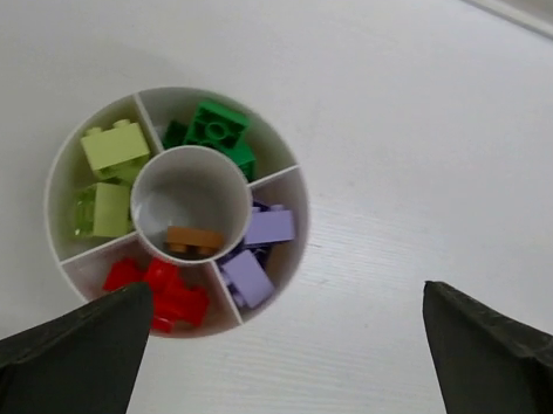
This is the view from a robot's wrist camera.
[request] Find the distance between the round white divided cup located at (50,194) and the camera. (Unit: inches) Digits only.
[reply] 10.1
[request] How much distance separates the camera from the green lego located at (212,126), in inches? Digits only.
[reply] 11.5
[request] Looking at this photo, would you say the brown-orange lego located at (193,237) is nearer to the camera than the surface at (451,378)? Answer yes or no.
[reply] No
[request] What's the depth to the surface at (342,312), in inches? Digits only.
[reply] 14.9
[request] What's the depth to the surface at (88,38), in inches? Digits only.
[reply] 14.1
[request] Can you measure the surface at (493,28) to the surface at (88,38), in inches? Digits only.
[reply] 15.2
